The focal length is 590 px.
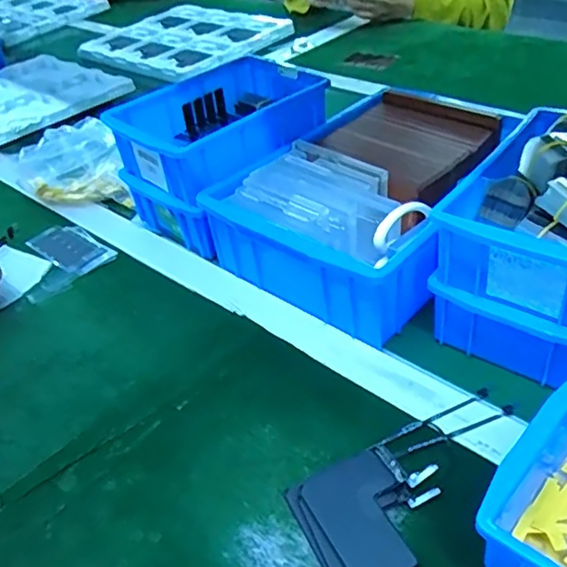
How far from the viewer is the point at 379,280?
412 millimetres

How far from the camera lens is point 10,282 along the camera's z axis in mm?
576

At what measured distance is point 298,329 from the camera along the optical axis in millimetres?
503

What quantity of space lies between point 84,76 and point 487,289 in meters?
0.906

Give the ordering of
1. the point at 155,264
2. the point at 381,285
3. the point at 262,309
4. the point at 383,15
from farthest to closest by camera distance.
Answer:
the point at 383,15, the point at 155,264, the point at 262,309, the point at 381,285

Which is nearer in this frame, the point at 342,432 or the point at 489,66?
the point at 342,432

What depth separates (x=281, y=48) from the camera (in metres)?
1.111

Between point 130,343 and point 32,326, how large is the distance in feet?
0.352

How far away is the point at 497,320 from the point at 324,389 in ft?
0.442

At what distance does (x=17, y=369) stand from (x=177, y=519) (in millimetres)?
214

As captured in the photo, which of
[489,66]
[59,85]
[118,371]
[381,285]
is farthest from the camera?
[59,85]

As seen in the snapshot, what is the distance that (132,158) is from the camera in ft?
1.955

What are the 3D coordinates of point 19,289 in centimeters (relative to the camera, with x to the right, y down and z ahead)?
(-25.6, 0.6, 57.7)

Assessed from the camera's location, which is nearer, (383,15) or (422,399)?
(422,399)

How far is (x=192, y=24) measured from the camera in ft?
3.971

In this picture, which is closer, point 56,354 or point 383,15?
point 56,354

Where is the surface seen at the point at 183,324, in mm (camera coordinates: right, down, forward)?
(-87, 36, 509)

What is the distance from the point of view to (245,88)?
68.2cm

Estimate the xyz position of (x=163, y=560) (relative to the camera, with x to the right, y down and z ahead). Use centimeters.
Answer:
(-7.1, 16.4, 34.5)

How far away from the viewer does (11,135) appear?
0.880 meters

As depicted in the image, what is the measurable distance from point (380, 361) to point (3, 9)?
5.072 feet

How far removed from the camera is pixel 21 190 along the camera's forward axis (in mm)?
724

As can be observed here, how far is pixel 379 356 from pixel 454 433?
108 millimetres
